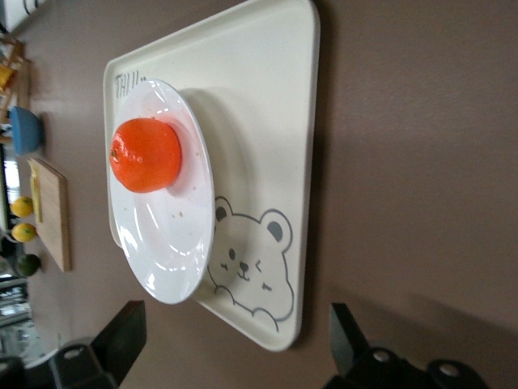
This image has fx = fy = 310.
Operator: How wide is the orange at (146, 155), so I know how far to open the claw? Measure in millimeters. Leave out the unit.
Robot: 66
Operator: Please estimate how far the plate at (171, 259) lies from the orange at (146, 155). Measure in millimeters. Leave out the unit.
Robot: 134
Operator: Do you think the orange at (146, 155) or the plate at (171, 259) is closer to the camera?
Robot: orange
